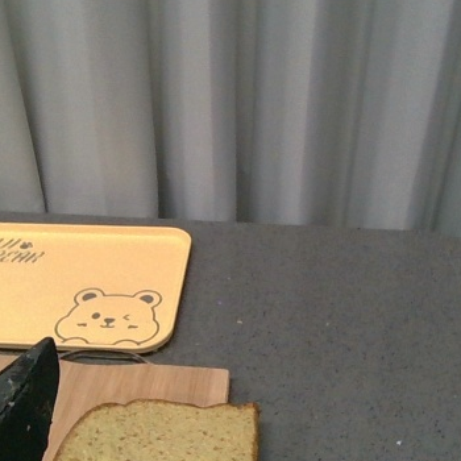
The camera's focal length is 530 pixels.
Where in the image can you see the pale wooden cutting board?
(145, 381)

